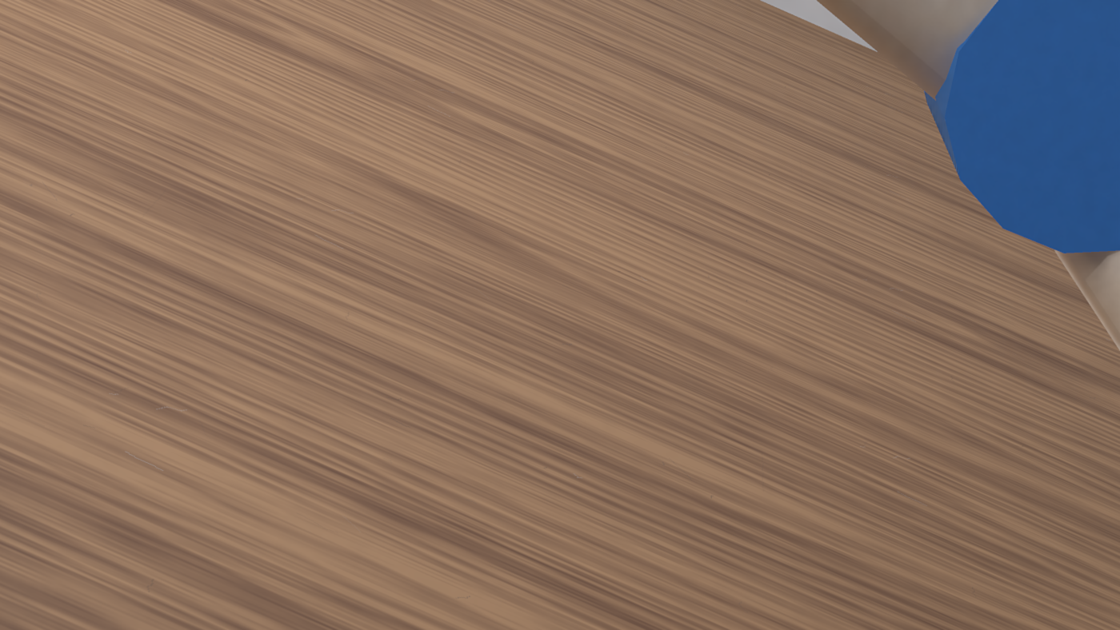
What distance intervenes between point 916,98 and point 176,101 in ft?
3.515

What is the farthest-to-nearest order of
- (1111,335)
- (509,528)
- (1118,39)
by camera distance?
(509,528)
(1111,335)
(1118,39)

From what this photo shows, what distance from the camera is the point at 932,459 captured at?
1302 millimetres

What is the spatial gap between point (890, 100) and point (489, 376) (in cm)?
112.4

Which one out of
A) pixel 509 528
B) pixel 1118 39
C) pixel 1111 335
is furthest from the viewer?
pixel 509 528

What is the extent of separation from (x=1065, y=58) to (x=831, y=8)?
5.0cm

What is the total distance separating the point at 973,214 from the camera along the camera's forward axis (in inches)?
74.70

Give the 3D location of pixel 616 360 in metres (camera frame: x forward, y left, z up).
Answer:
(1.241, -0.029, -0.024)

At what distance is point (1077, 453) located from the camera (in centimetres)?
142.0

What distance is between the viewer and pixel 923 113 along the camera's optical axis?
2.203m

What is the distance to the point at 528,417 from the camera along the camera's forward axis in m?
1.119

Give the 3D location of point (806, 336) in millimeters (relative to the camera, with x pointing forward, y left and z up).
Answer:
(1415, -146, -13)

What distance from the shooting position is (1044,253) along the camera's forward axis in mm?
1875

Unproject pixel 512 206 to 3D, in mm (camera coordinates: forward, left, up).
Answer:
(1416, 28, 64)

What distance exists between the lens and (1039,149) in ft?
1.661

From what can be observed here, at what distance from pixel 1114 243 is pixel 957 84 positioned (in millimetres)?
50

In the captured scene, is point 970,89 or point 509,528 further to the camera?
point 509,528

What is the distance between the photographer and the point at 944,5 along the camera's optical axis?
496 mm

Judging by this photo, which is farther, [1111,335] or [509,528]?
[509,528]

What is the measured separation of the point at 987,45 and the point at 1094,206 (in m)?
0.043

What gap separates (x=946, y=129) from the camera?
20.21 inches

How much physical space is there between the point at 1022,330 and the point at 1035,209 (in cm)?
114.1
